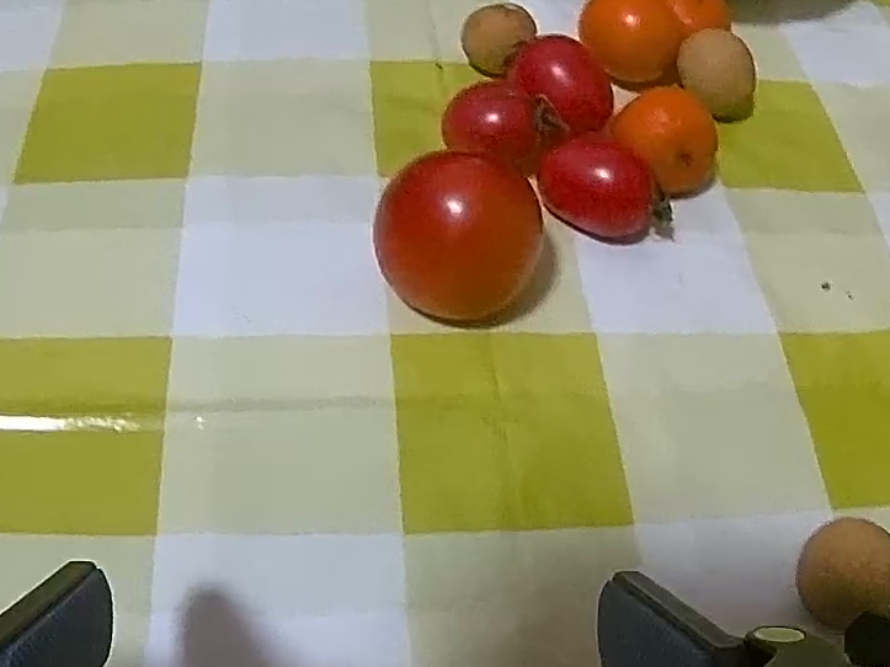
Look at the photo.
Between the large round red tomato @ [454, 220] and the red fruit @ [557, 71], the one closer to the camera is the large round red tomato.
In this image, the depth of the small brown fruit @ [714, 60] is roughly 11 inches.
